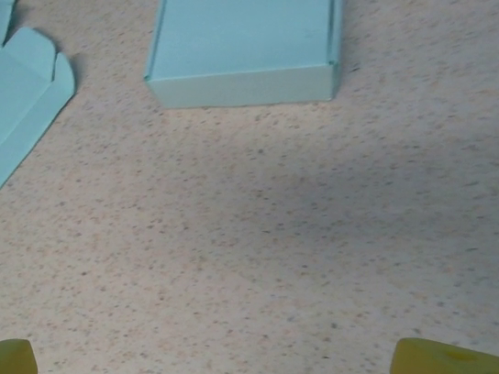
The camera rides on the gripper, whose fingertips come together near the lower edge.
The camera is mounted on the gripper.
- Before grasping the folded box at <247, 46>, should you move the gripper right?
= Yes
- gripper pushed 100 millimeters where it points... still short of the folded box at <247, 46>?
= Yes
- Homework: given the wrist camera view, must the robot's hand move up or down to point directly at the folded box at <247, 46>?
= up
